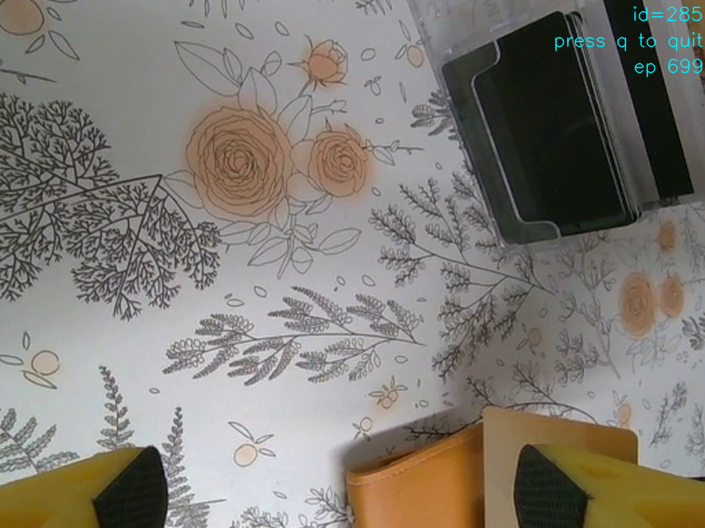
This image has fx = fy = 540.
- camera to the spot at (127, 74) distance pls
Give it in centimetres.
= 16.9
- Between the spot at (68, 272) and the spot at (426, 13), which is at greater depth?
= spot at (426, 13)
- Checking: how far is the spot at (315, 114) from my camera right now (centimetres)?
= 20.8
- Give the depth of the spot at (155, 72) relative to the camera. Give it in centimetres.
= 17.5
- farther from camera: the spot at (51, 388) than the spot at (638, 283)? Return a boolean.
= False
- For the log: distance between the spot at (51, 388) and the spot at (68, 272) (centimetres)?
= 3.5
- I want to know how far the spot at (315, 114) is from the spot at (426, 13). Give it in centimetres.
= 8.0
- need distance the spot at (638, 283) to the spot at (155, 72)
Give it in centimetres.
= 29.5
